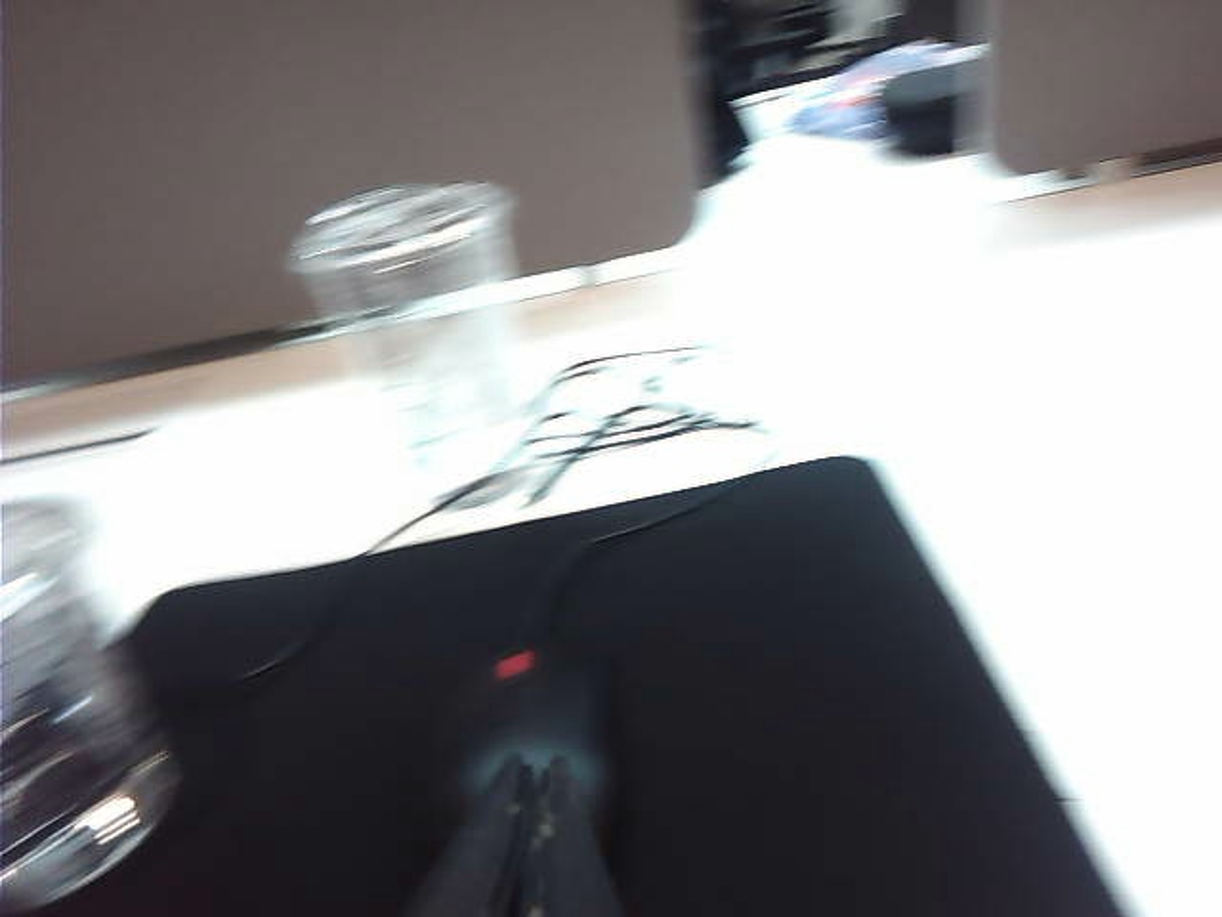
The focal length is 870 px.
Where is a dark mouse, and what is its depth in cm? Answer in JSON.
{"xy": [537, 705], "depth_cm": 28.0}
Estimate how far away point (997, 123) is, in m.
0.648
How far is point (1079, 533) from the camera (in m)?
0.342
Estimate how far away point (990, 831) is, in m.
0.239
